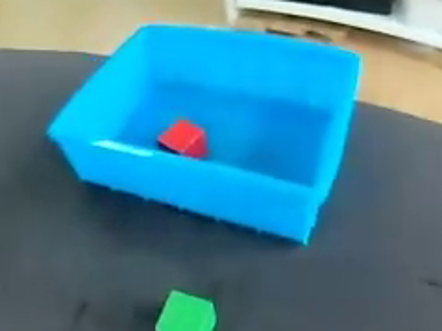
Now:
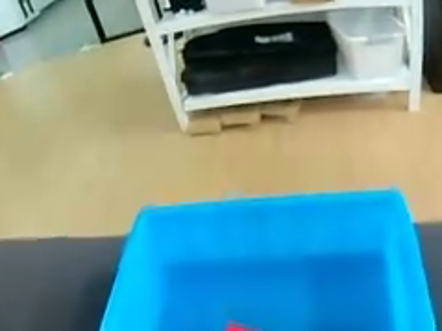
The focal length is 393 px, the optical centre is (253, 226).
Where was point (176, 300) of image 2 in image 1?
[151, 106]
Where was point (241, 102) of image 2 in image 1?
[292, 13]
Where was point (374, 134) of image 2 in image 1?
[408, 80]
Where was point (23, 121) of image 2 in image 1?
out of view
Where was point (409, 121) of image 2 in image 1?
out of view
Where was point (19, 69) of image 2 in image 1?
out of view
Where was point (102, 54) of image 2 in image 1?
out of view
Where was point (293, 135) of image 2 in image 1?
hidden
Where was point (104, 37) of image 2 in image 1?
out of view
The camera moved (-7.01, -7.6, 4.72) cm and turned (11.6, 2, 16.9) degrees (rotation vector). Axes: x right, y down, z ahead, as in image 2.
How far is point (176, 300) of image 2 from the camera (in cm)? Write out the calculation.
In image 1: (151, 106)
Lens distortion: too large to triangulate
Depth by eye ~ 34.8 cm
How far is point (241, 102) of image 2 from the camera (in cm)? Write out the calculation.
In image 1: (292, 13)
Lens distortion: too large to triangulate
Depth by eye ~ 173.5 cm
